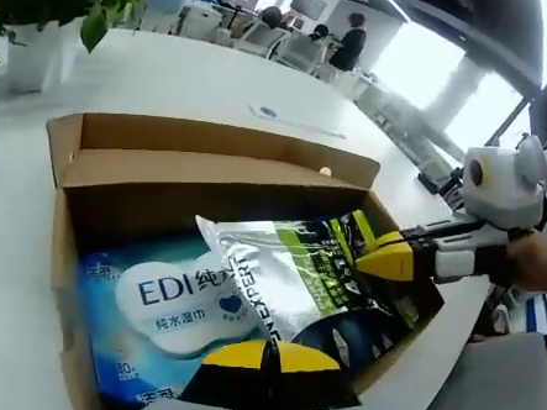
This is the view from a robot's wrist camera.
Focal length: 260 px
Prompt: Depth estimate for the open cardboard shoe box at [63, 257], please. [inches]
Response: It's roughly 3.7 inches from the lens.

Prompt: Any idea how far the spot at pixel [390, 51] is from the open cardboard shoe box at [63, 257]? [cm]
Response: The distance is about 577.8 centimetres.

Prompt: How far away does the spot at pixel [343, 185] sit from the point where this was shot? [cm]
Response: Approximately 25.9 centimetres.

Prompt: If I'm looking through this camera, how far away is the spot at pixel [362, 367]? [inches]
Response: Roughly 5.8 inches.

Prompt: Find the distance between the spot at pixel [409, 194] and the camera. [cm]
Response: About 63.5 centimetres from the camera.

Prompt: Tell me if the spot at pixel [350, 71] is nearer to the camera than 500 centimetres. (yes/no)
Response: yes

